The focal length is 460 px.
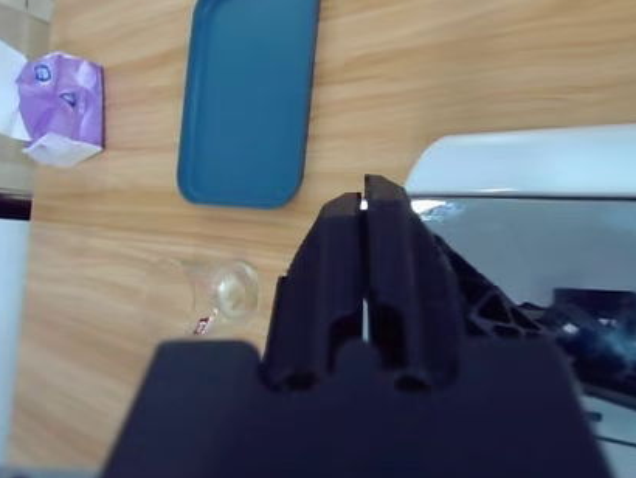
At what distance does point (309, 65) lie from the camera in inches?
16.52

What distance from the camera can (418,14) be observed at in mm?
360

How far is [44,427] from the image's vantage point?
65.9cm

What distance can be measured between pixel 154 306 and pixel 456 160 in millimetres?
475

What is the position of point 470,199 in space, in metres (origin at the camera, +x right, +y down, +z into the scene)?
(0.040, -0.010, 0.116)

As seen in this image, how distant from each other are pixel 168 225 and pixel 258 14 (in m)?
0.243

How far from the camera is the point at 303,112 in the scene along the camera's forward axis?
1.379 feet

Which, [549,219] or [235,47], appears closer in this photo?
[549,219]

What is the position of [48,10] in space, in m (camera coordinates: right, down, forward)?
(-0.563, -0.480, 1.003)

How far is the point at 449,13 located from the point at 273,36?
177 millimetres

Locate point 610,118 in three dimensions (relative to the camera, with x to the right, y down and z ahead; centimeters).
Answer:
(18.6, -7.7, 27.7)

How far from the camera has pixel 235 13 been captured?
480 mm

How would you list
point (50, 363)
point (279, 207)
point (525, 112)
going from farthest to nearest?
1. point (50, 363)
2. point (279, 207)
3. point (525, 112)

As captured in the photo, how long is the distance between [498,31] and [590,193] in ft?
0.890

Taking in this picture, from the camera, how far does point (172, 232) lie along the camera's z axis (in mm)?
523

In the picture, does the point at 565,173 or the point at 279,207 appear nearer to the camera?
the point at 565,173

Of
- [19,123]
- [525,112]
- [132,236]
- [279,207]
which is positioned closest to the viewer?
[525,112]

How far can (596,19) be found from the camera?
284 mm

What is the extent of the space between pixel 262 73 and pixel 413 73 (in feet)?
0.529

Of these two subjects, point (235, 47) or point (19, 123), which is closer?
point (235, 47)

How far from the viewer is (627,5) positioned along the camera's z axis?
275 millimetres

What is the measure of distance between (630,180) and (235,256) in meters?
0.400

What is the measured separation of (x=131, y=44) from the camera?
58.7cm
